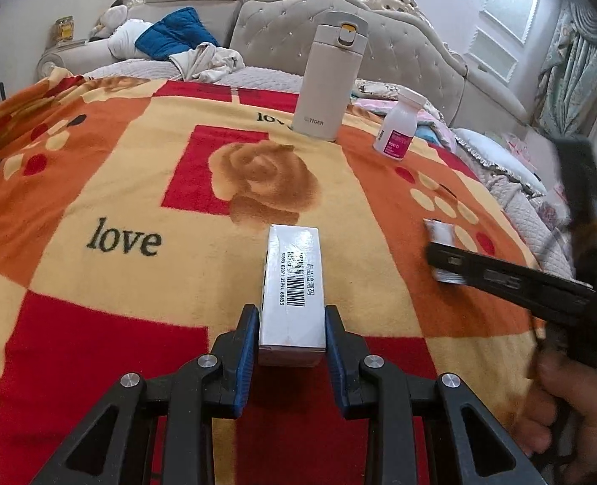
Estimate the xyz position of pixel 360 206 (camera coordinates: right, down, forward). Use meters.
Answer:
(0.056, -0.033, 0.229)

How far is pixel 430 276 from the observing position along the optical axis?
0.623ft

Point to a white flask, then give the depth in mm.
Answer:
[327, 81], 263 mm

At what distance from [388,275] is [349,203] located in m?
0.078

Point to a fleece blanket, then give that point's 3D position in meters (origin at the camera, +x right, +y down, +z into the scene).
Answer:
[133,195], at (-0.125, -0.037, 0.167)

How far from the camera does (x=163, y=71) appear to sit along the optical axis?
886mm

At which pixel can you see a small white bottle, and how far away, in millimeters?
(396,127), 317 millimeters

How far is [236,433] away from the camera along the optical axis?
0.087m

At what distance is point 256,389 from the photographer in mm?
104

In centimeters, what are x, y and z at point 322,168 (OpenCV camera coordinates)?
(2.5, -7.6, 26.0)

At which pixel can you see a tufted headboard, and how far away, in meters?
(399,43), 1.083 meters

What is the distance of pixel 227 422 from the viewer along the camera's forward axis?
0.089 metres

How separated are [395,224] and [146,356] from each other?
21.6 centimetres

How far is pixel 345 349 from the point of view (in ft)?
0.283

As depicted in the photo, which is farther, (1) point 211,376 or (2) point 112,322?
(2) point 112,322

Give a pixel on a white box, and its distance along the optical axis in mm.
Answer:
(293, 288), 115 mm

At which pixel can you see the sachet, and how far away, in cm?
(441, 231), 22.5 cm

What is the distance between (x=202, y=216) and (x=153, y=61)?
1.351m

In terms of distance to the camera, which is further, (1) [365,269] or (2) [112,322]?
(1) [365,269]

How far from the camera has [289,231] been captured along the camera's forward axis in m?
0.139

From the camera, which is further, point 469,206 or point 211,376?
point 469,206

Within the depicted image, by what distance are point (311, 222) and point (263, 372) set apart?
0.117 metres

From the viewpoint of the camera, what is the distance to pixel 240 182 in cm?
20.7
